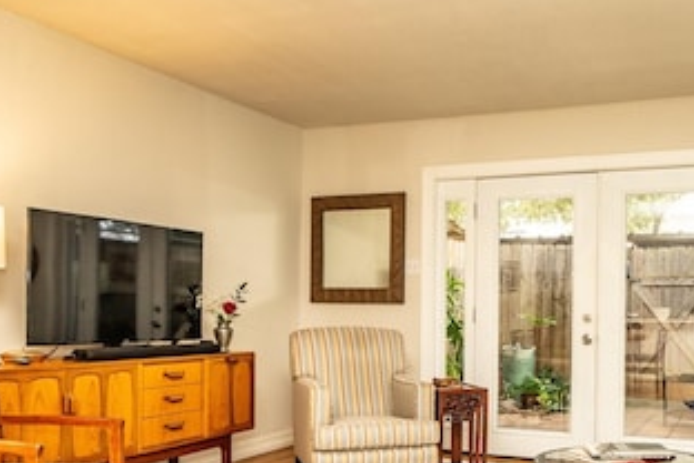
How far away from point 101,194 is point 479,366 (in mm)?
2582

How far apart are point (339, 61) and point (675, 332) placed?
2.61 metres

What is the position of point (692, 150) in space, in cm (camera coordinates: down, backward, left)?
(-52, -427, -216)

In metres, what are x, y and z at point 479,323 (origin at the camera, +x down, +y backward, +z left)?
(0.65, -4.96, -0.94)

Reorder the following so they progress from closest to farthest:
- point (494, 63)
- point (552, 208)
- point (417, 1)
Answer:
point (417, 1) → point (494, 63) → point (552, 208)

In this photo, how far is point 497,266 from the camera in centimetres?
493

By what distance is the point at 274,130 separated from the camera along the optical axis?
5.53 metres

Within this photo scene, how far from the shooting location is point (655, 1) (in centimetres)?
310

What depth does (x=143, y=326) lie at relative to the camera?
4099mm

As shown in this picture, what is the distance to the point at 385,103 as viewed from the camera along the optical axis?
4.95 m

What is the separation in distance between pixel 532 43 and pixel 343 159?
2181mm

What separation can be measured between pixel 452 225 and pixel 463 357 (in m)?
0.95

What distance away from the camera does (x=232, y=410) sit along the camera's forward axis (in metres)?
4.20

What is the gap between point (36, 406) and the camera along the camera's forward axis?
10.7ft

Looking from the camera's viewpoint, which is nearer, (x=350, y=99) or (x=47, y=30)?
(x=47, y=30)

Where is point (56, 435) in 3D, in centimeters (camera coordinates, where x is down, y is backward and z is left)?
(89, -330, 123)

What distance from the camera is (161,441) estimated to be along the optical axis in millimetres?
3780

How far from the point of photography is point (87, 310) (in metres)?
3.82

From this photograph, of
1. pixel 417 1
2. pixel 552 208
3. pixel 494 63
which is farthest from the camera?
pixel 552 208

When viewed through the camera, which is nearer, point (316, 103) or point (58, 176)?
point (58, 176)

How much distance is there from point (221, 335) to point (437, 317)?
150cm

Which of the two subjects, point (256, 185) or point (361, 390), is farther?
point (256, 185)

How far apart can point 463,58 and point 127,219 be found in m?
2.09
